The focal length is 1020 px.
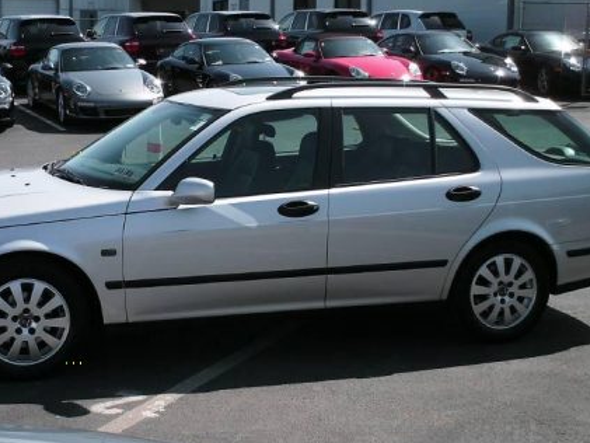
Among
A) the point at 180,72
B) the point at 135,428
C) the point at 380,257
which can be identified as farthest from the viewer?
the point at 180,72

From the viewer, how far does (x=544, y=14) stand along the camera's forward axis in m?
29.1

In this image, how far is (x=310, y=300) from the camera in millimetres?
5835

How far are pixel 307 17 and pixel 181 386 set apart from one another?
22.2 m

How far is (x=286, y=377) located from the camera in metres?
5.62

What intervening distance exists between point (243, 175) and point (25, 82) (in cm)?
1908

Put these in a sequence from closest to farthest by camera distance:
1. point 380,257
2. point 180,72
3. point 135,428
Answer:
point 135,428 < point 380,257 < point 180,72

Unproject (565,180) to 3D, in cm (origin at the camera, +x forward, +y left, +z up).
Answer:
(640, -167, 26)

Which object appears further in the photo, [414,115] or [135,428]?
[414,115]

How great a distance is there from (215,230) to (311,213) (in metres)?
0.58

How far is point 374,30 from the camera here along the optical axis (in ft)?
86.2

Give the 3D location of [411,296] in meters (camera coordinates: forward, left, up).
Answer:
(6.09, -0.69, -0.44)

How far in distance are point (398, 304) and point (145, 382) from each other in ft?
5.22

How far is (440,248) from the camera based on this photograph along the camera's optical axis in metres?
6.05

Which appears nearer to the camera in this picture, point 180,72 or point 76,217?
point 76,217

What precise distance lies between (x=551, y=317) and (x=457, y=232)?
4.31 feet

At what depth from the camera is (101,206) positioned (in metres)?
5.45

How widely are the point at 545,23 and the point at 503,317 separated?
24.4 m

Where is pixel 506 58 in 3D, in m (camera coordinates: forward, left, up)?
(23.99, -4.91, 3.80)

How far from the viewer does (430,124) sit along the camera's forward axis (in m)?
6.27

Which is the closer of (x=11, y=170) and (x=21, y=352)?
(x=21, y=352)

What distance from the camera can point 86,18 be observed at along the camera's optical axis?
49.8 m

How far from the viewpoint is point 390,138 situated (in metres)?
6.15
